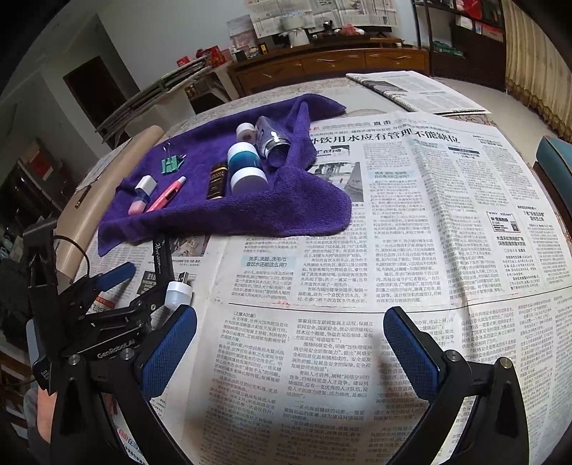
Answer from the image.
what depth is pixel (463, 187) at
Maybe 16.2 cm.
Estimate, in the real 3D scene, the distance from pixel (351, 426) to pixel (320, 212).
They're about 16.2 cm apart.
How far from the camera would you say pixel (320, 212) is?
The depth is 18.0 cm.
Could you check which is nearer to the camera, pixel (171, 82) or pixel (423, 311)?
The nearer one is pixel (423, 311).
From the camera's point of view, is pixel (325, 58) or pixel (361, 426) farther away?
Pixel (325, 58) is deeper.
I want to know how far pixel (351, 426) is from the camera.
Roughly 9.7 cm from the viewpoint.
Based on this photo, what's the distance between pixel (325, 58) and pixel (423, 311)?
approx 208.1 cm
